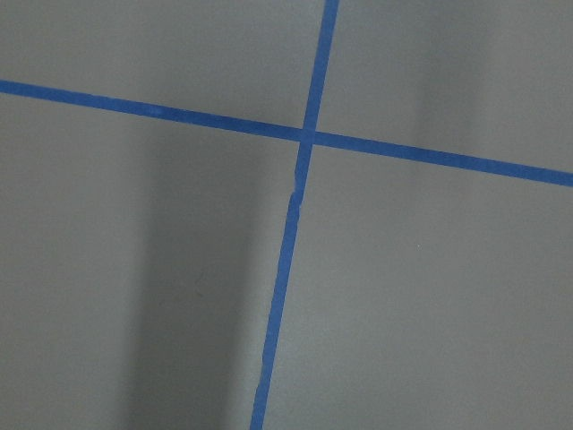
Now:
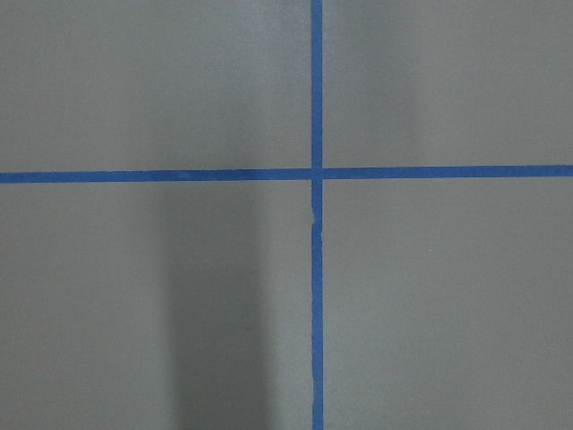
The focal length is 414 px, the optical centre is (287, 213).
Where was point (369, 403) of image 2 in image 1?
[318, 398]
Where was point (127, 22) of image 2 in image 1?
out of view
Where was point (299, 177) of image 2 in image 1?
[287, 137]
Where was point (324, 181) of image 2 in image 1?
[314, 146]
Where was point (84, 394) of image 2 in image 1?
[12, 333]
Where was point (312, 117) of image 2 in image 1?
[313, 69]
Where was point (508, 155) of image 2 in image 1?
[529, 154]
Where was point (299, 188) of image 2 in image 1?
[284, 149]
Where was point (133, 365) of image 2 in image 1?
[69, 312]
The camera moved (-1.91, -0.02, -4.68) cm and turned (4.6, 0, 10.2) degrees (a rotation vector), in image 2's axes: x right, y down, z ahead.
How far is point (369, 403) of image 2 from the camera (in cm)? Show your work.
Same point in image 1: (318, 398)
Lens distortion: small
Without the rotation = (318, 398) rotated by (-4.6, 0, -10.2) degrees = (356, 430)
Parallax in y = 430 - 403 = 27 px
Pixels from centre = 430 - 213 = 217 px
Depth = (focal length · move down - pixels from centre · move ahead) / parallax = (414 · (-0.02) - 217 · (-4.68)) / 27 = (-8.28 - (-1015.56)) / 27 = 1007.28 / 27 = 37.3 cm
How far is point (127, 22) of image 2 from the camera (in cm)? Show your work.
Same point in image 1: out of view, so can't triangulate
Depth by eye ≈ 37.7 cm
